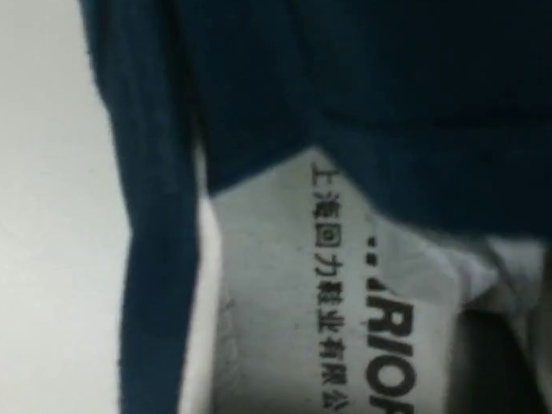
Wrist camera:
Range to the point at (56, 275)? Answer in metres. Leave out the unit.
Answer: 0.152
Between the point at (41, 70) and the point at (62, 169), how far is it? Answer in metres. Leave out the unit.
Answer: 0.020
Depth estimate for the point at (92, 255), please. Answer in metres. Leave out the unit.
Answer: 0.149
